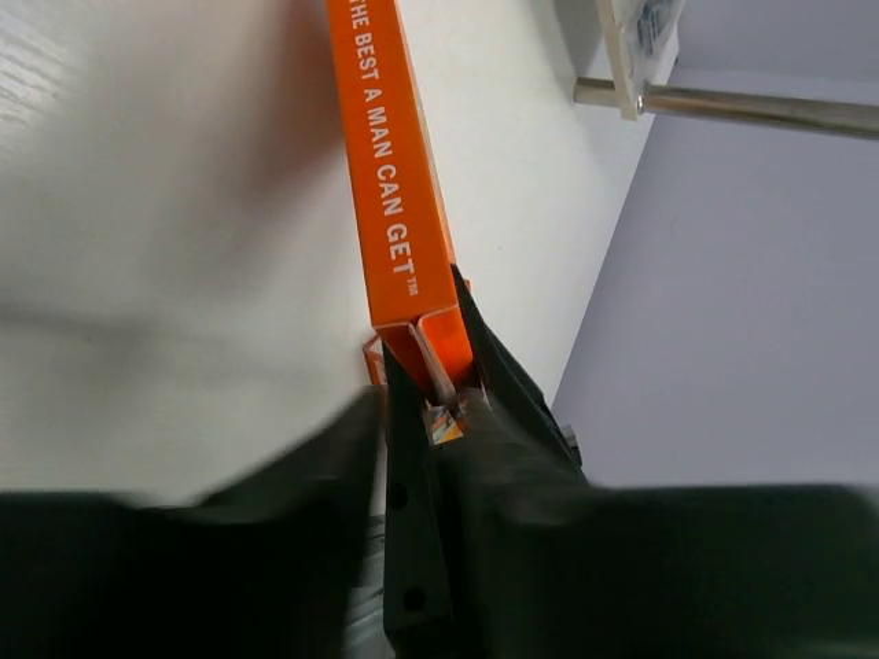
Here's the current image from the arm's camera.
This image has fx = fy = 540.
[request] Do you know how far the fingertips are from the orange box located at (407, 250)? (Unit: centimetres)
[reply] ~4.2 cm.
